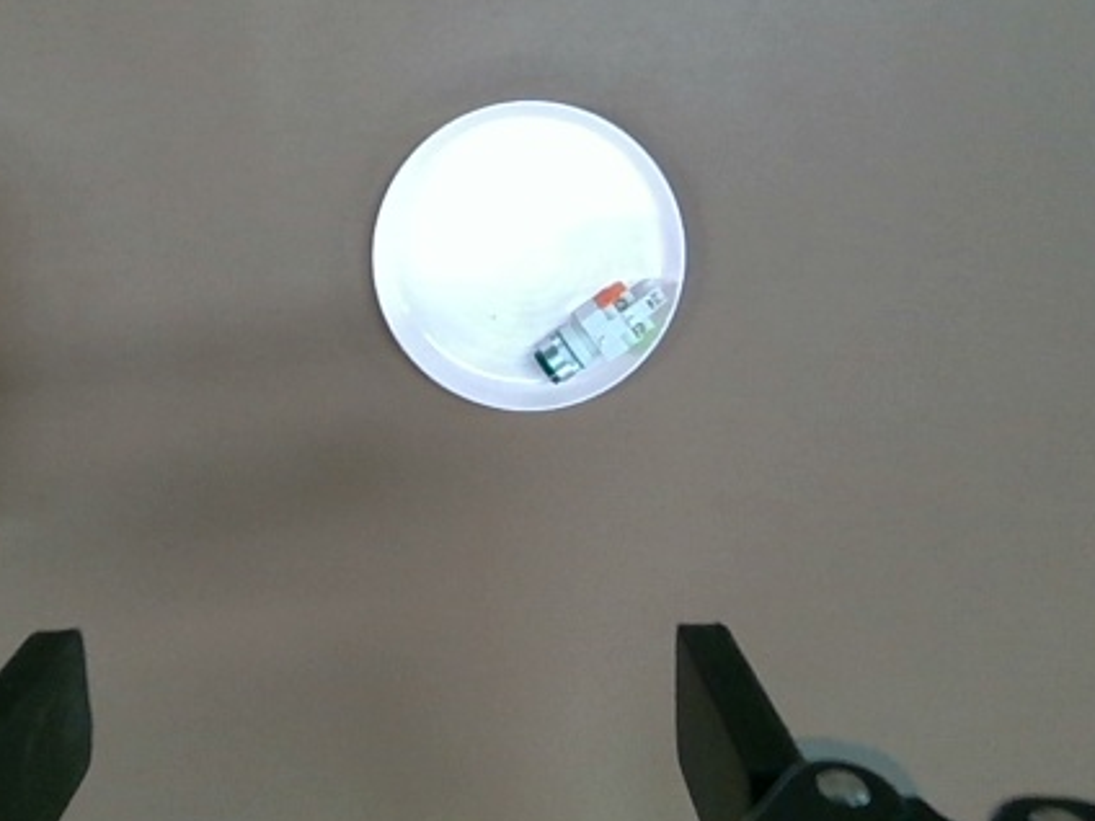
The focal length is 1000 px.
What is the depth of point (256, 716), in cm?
65.3
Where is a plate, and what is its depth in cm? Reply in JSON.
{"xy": [530, 207], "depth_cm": 59.9}
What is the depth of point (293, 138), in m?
0.60
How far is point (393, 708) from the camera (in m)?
0.65
